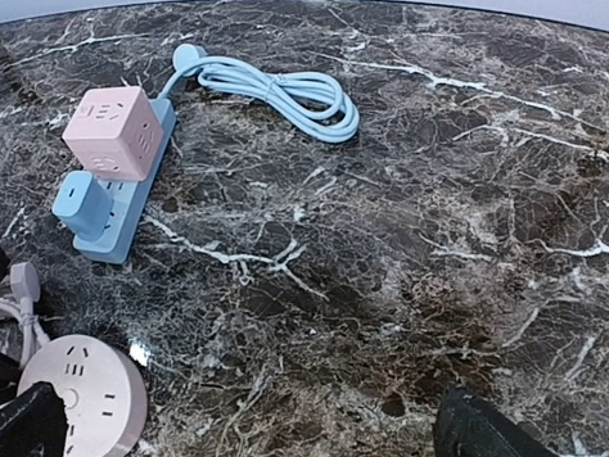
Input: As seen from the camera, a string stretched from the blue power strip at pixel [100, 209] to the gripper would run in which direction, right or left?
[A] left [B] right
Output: B
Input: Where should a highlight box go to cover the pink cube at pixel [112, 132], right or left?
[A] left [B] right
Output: A
